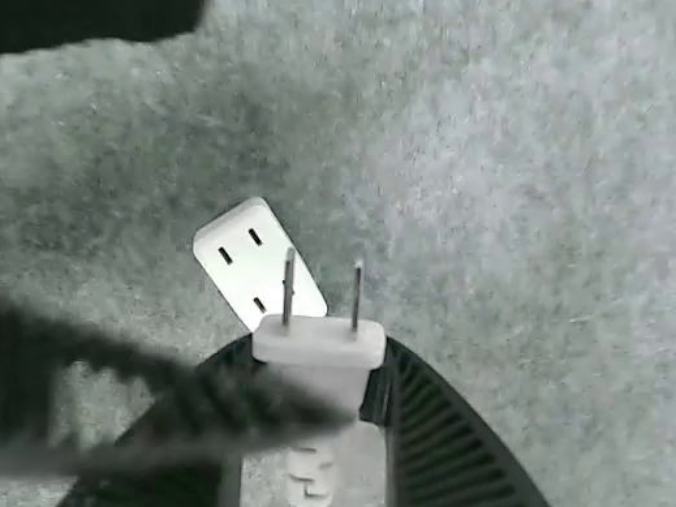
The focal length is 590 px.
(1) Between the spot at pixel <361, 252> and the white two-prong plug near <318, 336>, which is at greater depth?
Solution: The spot at pixel <361, 252>.
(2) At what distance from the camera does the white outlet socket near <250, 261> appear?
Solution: About 233 millimetres.
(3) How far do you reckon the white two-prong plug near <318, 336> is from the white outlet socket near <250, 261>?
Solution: About 116 millimetres.
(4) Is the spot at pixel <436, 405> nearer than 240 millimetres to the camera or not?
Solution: Yes.
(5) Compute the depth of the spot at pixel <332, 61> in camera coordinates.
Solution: About 226 millimetres.
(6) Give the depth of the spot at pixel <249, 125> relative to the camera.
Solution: About 226 millimetres.
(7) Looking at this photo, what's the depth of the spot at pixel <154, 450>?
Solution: About 91 millimetres.
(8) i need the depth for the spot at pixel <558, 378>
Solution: About 264 millimetres.
